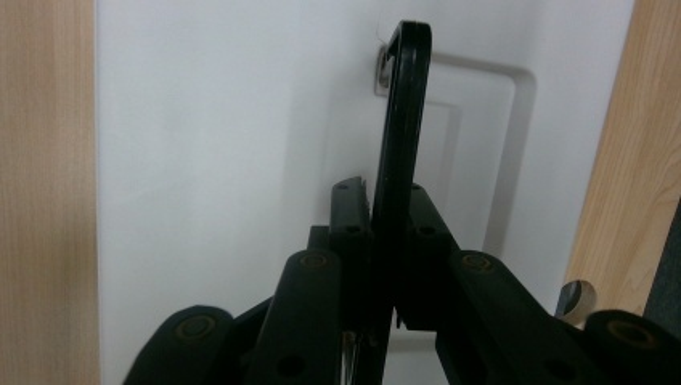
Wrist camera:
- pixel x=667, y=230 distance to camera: 332 mm
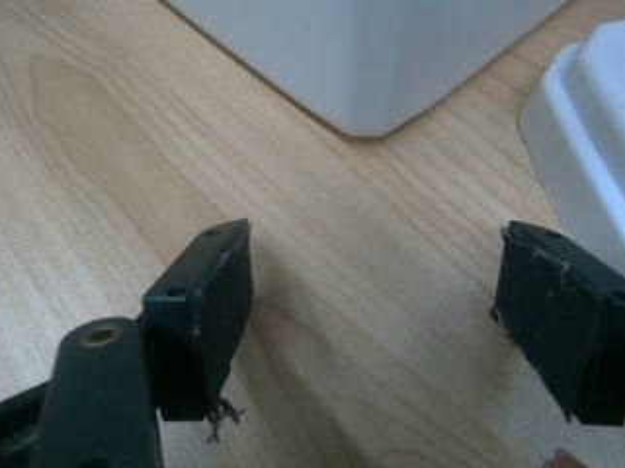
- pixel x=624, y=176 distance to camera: 96 mm
